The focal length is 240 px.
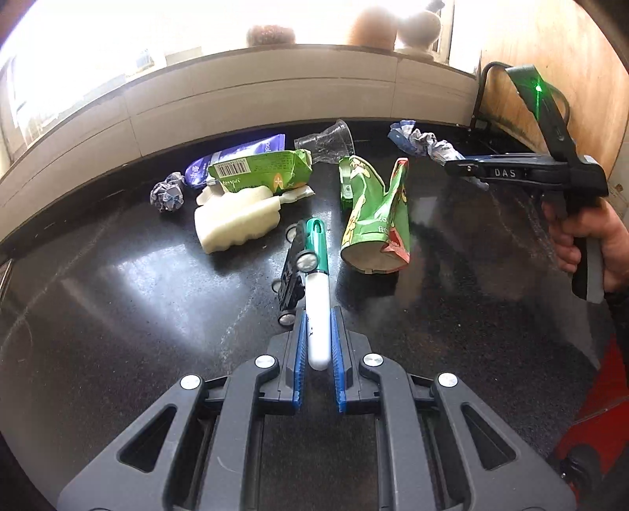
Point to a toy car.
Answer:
[293,271]

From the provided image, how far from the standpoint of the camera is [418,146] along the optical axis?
0.780ft

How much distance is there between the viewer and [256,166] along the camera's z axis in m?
0.234

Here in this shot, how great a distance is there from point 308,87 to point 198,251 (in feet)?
0.960

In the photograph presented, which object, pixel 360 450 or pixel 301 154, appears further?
pixel 301 154

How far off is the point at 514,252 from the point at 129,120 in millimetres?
571

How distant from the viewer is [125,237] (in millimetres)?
232

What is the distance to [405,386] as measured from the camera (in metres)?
0.062

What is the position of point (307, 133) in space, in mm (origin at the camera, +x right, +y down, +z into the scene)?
(-12, -196, 357)

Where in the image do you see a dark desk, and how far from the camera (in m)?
[118, 299], 0.177 m

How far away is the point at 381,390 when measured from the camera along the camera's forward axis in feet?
0.206

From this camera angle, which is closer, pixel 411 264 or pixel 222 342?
pixel 222 342

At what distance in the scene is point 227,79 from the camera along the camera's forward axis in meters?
0.266

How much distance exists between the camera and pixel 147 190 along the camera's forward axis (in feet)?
0.976

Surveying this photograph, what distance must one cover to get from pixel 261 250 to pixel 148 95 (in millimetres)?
303

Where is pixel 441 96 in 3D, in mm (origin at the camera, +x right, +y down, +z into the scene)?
(256, -320, 365)

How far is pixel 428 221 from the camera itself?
0.253 meters

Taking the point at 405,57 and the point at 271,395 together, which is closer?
the point at 271,395

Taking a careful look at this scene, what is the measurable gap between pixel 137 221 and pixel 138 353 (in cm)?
18.5
